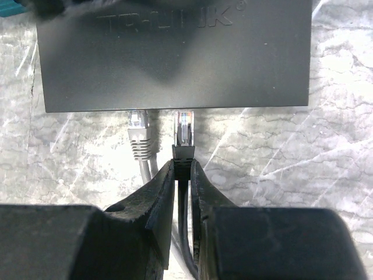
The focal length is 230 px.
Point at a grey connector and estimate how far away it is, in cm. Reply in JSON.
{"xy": [138, 133], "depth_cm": 14.6}
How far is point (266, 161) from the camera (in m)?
0.15
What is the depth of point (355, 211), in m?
0.15
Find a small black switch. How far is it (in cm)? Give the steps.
Position in the image: (175, 58)
Edge pixels: (40, 57), (309, 50)
Span in the image = √((309 − 40)² + (57 − 50)²) = 269 px
Real span ≈ 15.1 cm
Depth = focal length × real span / span in the image = 230 × 15.1 / 269 = 12.9 cm
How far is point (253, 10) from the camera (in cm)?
11.8
